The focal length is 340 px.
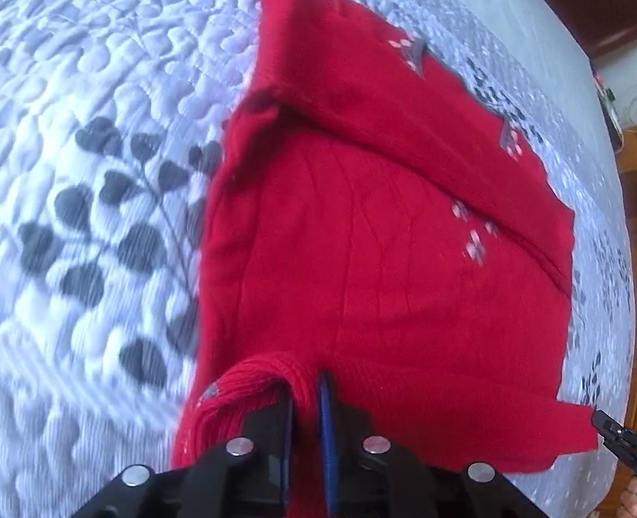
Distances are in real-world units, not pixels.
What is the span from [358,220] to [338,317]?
0.06 metres

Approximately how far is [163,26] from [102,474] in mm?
252

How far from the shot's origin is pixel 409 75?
0.26 metres

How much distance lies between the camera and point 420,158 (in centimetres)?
24.2

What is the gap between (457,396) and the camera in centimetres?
15.6

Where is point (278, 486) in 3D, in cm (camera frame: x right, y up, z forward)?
(-0.8, -5.0, 6.2)

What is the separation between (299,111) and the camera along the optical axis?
0.18m

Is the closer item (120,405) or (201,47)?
(120,405)

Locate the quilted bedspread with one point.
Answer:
(29, 110)

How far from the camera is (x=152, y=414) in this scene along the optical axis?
0.12m

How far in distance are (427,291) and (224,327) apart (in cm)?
14.2

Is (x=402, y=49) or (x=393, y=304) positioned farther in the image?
(x=402, y=49)

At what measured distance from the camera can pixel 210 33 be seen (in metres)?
0.18

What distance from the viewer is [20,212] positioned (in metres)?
0.11

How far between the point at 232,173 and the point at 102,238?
2.67 inches

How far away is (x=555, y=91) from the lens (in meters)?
0.57

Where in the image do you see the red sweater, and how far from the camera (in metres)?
(377, 260), 0.204 metres

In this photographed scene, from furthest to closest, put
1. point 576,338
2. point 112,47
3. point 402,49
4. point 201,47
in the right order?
point 576,338
point 402,49
point 201,47
point 112,47

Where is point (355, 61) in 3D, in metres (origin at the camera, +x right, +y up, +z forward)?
(0.029, 0.152, 0.227)
